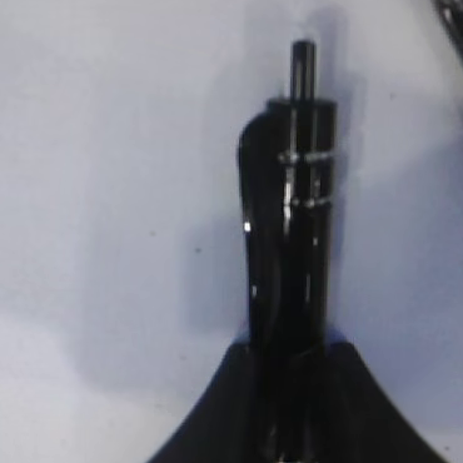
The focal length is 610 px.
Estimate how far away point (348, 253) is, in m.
0.112
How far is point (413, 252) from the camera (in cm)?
11.1
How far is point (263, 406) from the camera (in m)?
0.111
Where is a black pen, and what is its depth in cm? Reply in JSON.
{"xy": [285, 147], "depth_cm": 9.7}
